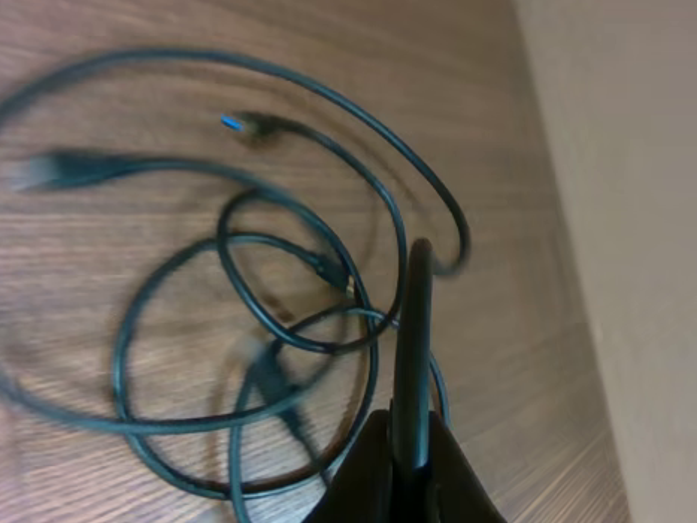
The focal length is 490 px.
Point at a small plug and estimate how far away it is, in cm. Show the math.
Pixel: (69, 168)
Edges: (76, 149), (77, 186)
Size in the image = √((77 − 76)² + (186 − 149)²) = 37 px
Physical size ≈ 1.7 cm
Depth = focal length × physical size / size in the image = 490 × 1.7 / 37 = 22.5 cm
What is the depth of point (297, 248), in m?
0.278
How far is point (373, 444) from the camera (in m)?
0.076
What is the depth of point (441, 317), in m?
0.360
